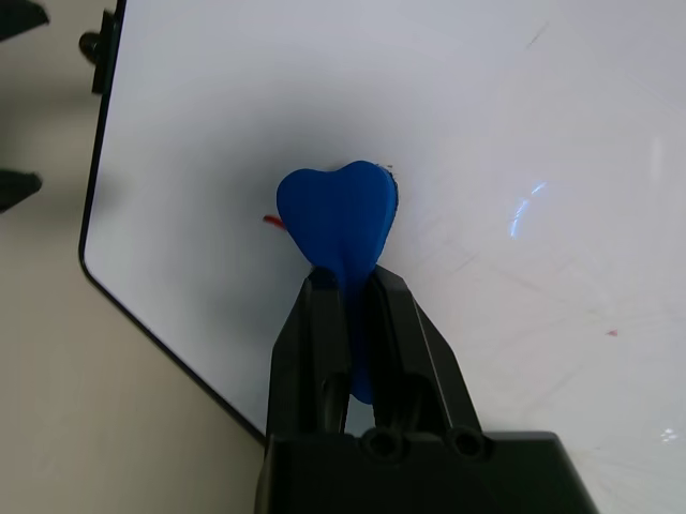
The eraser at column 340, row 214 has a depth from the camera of 124 mm.
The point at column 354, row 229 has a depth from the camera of 122 mm.
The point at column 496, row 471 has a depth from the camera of 63 mm.
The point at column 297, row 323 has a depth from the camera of 101 mm.
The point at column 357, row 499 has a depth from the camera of 58 mm.
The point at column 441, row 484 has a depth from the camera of 61 mm.
